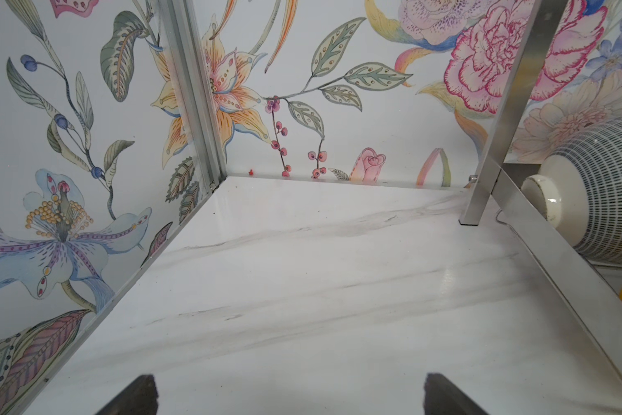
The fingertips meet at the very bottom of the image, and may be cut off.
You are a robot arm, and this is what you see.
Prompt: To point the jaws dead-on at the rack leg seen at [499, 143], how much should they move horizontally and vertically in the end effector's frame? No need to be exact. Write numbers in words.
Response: Right eight inches, up two inches.

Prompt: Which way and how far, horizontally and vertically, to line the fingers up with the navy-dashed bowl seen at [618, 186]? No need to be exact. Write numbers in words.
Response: Right nine inches, up one inch.

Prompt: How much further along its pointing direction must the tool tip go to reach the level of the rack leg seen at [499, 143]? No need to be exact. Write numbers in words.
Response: Nine inches.

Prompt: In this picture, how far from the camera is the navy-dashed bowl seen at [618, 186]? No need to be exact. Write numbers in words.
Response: Eight inches.

